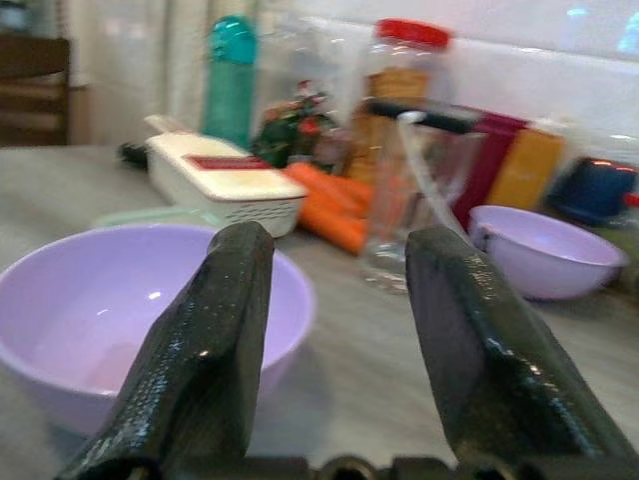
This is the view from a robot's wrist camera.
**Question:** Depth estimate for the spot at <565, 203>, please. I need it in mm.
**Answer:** 456

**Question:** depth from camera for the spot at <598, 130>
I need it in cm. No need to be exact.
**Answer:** 49

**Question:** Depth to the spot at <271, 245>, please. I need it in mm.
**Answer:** 93

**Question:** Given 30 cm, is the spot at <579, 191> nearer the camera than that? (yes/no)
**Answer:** no

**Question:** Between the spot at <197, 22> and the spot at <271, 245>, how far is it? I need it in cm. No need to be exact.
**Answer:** 88

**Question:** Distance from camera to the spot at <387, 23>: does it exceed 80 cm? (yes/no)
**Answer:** no

